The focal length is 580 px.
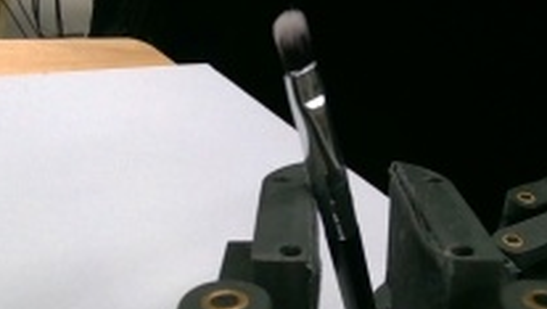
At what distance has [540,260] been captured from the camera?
142mm

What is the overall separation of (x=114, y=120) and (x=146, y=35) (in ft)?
3.726

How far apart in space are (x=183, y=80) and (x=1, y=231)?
29.5 centimetres

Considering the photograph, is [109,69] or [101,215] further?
[109,69]

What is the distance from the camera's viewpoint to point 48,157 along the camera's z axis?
1.288ft

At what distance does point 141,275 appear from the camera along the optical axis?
1.087 feet

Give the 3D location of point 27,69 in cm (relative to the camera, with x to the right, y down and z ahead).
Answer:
(-21.9, -7.5, 52.3)

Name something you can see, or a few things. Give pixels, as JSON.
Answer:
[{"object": "brush", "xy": [328, 180]}]

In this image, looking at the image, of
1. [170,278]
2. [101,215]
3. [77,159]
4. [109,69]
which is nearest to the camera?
[170,278]

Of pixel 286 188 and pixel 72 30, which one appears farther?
pixel 72 30

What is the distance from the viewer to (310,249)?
0.256 ft

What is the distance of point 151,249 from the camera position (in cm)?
35.3

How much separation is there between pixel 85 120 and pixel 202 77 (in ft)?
0.589

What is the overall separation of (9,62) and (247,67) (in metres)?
1.033

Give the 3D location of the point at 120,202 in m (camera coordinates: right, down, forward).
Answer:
(-0.101, 0.032, 0.382)

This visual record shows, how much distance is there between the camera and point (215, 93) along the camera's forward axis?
0.583 metres

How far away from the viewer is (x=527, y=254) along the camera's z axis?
140mm

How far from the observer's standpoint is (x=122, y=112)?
481 mm
